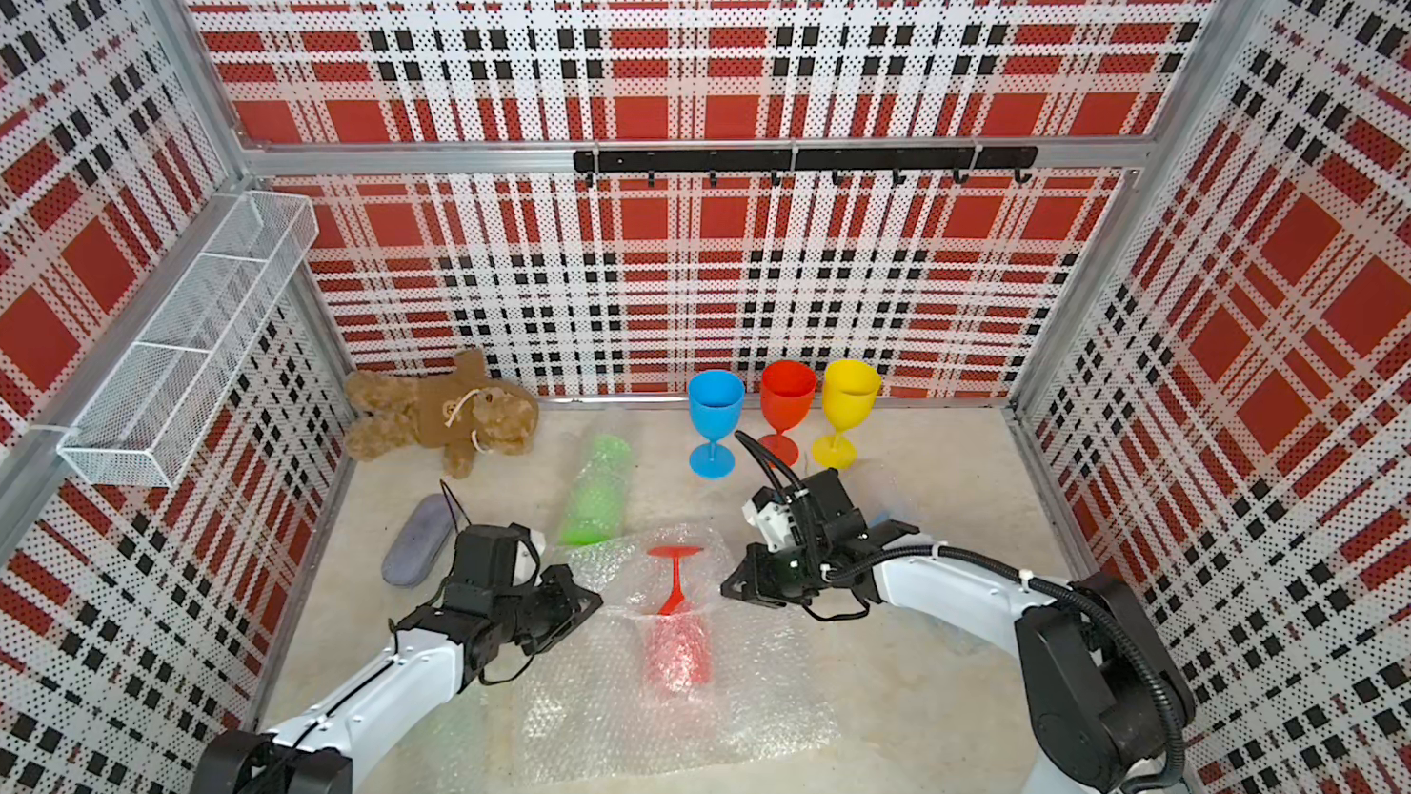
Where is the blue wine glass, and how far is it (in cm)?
(712, 460), 114.6 cm
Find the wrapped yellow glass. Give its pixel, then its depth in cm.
(846, 407), 105.3 cm
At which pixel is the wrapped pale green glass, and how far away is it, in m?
(453, 738), 0.787 m
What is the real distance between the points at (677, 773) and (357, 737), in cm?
45.2
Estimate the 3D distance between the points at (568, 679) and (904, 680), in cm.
43.5
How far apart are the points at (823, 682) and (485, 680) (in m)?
0.41
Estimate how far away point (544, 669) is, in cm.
87.0
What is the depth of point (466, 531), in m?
0.71
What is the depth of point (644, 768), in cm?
82.8
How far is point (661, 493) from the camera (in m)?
1.13
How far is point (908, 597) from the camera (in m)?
0.64
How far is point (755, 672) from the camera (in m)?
0.89
